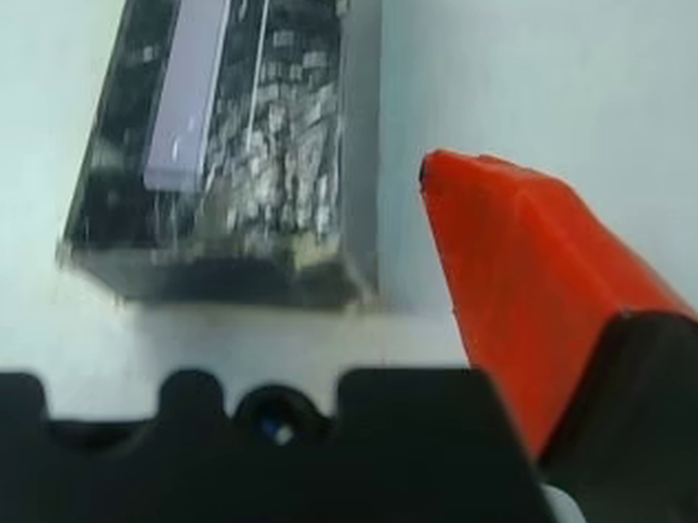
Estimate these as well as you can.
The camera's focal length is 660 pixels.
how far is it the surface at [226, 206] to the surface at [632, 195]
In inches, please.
About 4 in
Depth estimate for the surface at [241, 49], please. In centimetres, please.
About 14 cm
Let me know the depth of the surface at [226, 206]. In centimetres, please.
About 12 cm
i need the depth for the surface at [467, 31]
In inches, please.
About 7 in
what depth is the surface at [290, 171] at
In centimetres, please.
About 12 cm
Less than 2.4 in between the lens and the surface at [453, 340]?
No
